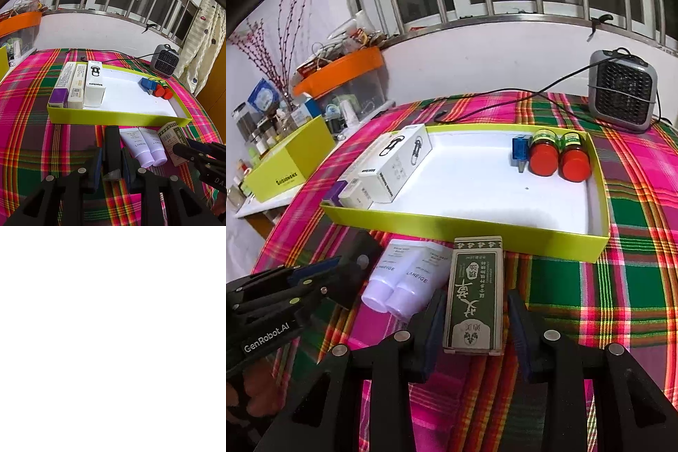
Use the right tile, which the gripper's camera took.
Prompt: what depth is the green box @ (475,296) at
I need it in inches. No need to be exact. Format: JSON
Response: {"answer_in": 4}

Prompt: How far is the plaid cloth @ (655,278) from the tray @ (467,226)? I need it in inches. No need to be exact. Format: JSON
Response: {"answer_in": 6}

Prompt: Wider than 2 inches? I mean the green box @ (475,296). Format: JSON
Response: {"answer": false}

Prompt: What distance separates the tray @ (467,226) from the camera? I need it in inches. No need to be exact. Format: JSON
Response: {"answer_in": 6}

